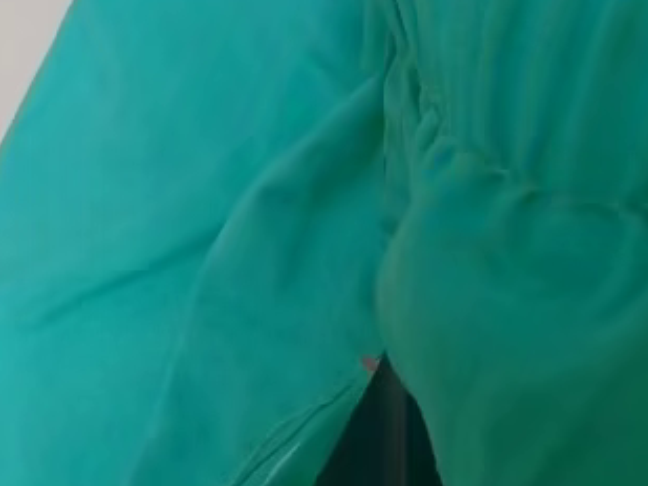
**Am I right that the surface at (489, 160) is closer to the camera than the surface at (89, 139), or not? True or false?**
true

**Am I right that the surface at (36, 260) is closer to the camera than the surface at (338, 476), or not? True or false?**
false

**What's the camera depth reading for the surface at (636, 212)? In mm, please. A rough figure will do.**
around 60mm

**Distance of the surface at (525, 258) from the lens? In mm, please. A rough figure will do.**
around 61mm

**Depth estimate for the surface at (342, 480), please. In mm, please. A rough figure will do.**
around 65mm

